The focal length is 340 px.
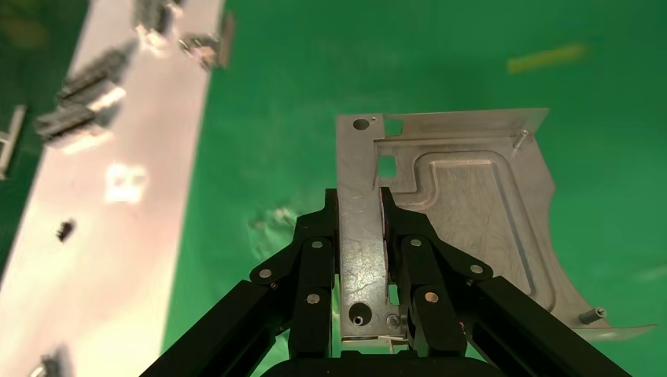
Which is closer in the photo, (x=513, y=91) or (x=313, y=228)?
(x=313, y=228)

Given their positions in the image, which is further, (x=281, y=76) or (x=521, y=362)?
(x=281, y=76)

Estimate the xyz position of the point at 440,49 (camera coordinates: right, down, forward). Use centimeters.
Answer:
(10.1, -13.7, 32.4)

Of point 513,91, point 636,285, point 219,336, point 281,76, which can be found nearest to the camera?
point 219,336

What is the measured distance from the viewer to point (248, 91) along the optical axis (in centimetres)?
38.3

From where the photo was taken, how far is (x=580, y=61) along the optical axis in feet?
0.92

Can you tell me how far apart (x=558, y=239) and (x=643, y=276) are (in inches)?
2.07

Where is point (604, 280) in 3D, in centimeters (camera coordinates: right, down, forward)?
(18.3, 6.0, 23.0)

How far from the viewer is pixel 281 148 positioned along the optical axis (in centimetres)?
34.4

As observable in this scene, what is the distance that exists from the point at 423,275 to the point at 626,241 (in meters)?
0.22

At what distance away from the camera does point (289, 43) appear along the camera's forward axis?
387mm

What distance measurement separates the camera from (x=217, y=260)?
1.069ft

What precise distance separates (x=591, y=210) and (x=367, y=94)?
207mm

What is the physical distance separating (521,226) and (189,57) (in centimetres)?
42.8

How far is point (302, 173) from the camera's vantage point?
1.070 feet

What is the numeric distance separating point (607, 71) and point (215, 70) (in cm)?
39.1

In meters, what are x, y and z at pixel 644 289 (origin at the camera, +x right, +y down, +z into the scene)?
(0.204, 0.064, 0.223)

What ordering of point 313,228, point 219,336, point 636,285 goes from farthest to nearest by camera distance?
1. point 636,285
2. point 313,228
3. point 219,336

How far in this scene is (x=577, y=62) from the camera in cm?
28.1

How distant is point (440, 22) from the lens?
0.33m

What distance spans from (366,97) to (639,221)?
0.763ft

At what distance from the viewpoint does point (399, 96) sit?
1.050 feet
